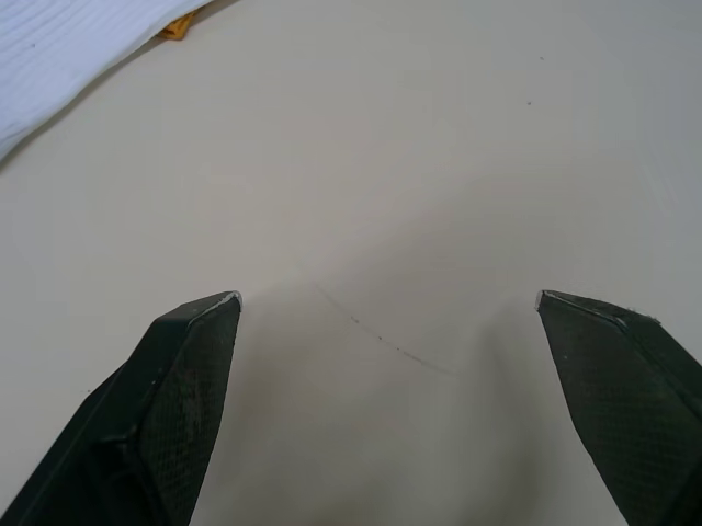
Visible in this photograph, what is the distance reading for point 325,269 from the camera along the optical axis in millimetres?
127

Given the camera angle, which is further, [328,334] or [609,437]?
[328,334]

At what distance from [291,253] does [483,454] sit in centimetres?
7.3

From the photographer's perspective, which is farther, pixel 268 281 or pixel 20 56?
pixel 20 56

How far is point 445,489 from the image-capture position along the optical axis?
0.10 m

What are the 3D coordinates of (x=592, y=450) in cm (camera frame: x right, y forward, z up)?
(4.5, 7.9, -3.5)

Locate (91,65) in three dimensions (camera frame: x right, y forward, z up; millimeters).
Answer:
(-96, 162, 74)

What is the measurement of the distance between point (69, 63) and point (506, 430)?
0.626 feet

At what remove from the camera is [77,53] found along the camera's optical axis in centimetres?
16.3

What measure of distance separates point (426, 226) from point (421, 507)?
0.252 feet

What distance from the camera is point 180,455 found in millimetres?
66

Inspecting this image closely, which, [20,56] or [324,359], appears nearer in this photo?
[324,359]

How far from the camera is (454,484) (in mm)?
101

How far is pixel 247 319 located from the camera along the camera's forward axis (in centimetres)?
11.7

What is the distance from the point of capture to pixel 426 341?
11.8 cm

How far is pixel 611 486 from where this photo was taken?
0.239ft

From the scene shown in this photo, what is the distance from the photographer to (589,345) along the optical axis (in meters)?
0.08

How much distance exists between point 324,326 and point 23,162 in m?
0.11

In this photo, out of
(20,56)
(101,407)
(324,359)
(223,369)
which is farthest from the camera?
(20,56)

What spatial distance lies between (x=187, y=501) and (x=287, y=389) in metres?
0.04

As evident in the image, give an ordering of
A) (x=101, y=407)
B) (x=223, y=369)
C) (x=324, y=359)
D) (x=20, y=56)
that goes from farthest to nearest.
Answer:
(x=20, y=56), (x=324, y=359), (x=223, y=369), (x=101, y=407)

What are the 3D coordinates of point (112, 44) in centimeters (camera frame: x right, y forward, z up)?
(-9.1, 16.6, 8.4)
